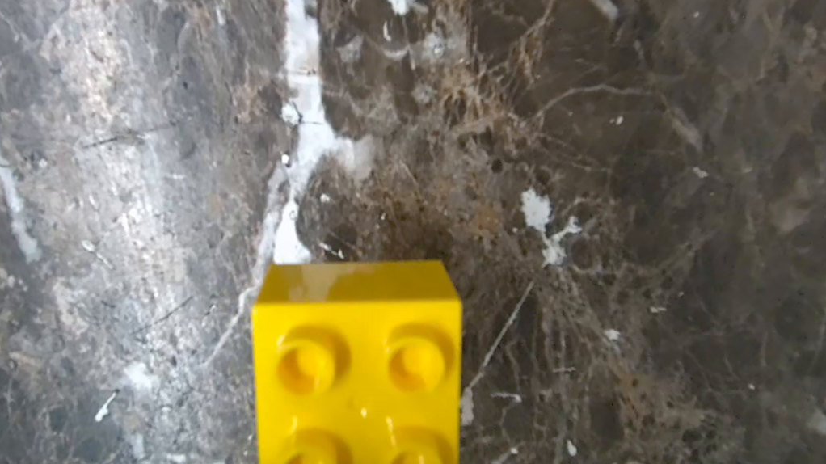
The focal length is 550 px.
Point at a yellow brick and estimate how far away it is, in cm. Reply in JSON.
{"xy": [358, 328], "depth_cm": 8.2}
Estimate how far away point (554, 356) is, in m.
0.15
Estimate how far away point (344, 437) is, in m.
0.08
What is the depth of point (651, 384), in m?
0.15
